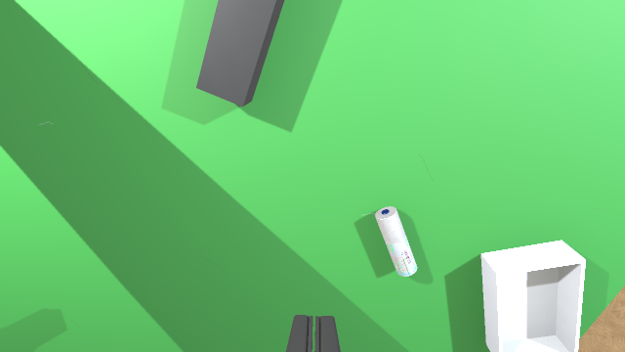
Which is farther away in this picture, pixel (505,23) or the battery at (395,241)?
the battery at (395,241)
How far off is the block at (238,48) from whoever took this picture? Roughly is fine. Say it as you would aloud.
two hundred twenty-eight millimetres
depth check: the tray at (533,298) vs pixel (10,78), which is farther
the tray at (533,298)
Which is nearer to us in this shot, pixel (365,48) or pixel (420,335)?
pixel (365,48)
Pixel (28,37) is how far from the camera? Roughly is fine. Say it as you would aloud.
two hundred sixty-two millimetres
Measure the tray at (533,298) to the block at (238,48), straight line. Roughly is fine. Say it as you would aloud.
three hundred eighty-two millimetres
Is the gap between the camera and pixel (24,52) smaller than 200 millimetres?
nope
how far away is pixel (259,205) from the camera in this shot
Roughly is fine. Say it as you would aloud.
three hundred ten millimetres
